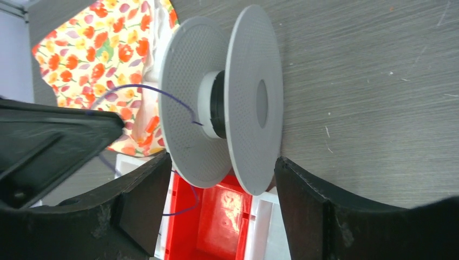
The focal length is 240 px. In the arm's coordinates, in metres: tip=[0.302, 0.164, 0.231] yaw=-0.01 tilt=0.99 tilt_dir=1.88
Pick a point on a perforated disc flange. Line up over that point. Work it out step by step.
Perforated disc flange: at (195, 57)
Going straight down, the gripper lands at: (288, 150)
Offset right in the picture: about -0.062 m
Offset up in the picture: about 0.098 m
Picture right, in the arm's axes = (cos(yaw), sin(yaw)) = (cos(-0.01), sin(-0.01)) = (1.000, -0.010)
Picture up, in the arm's axes = (-sin(yaw), cos(yaw)) = (0.010, 1.000)
Move = offset right * picture right + offset up * picture up = -0.062 * (1.000, -0.010) + 0.098 * (0.010, 1.000) = (-0.061, 0.099) m
Goal = tip + move = (0.302, 0.164) + (-0.061, 0.099) = (0.241, 0.263) m
Distance to move = sqrt((-0.061)^2 + 0.099^2) = 0.116 m
Lined up before the move (within 0.02 m)? 0.116 >= 0.02, so no
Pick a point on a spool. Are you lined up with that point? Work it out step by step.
Spool: at (218, 80)
Going straight down, the gripper lands at: (288, 150)
Offset right in the picture: about -0.044 m
Offset up in the picture: about 0.076 m
Picture right, in the arm's axes = (cos(yaw), sin(yaw)) = (cos(-0.01), sin(-0.01)) = (1.000, -0.010)
Picture up, in the arm's axes = (-sin(yaw), cos(yaw)) = (0.010, 1.000)
Move = offset right * picture right + offset up * picture up = -0.044 * (1.000, -0.010) + 0.076 * (0.010, 1.000) = (-0.043, 0.076) m
Goal = tip + move = (0.302, 0.164) + (-0.043, 0.076) = (0.259, 0.240) m
Distance to move = sqrt((-0.043)^2 + 0.076^2) = 0.087 m
Lined up (within 0.02 m)? 0.087 >= 0.02, so no
